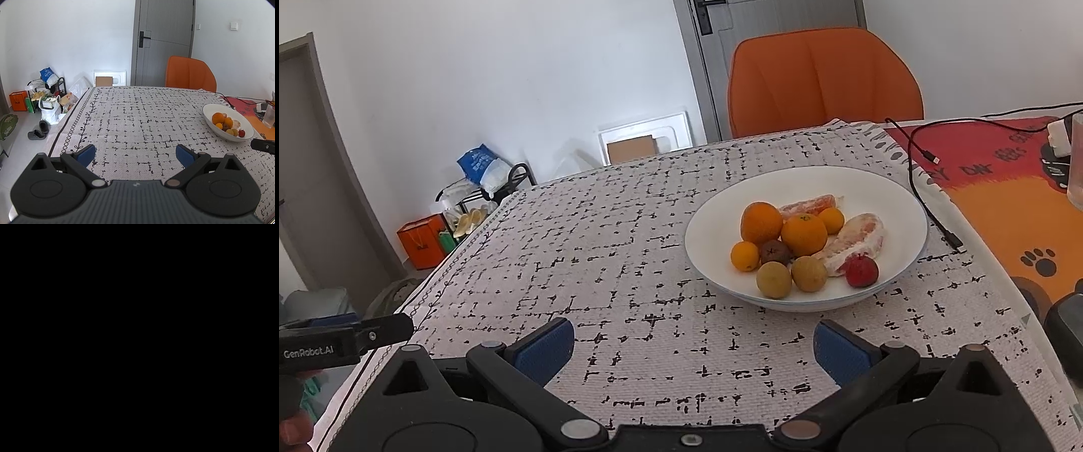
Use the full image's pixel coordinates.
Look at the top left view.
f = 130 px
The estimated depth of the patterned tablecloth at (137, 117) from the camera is 37.1 cm.
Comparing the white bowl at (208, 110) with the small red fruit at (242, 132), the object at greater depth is the white bowl.
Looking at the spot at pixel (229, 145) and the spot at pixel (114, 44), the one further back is the spot at pixel (114, 44).
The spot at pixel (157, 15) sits 133.1 cm from the camera.
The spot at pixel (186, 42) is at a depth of 156.0 cm.
